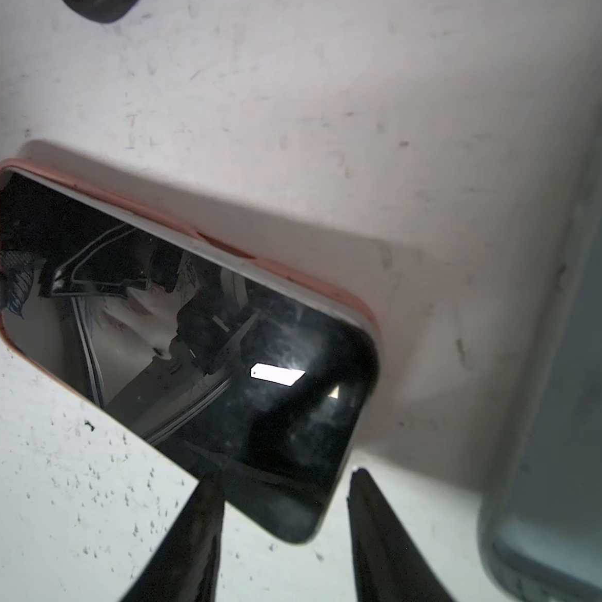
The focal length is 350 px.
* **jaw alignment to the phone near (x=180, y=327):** left by 30 mm and up by 32 mm
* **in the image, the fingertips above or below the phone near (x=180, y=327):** below
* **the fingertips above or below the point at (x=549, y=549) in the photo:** above
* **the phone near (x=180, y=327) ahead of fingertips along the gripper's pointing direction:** 25 mm
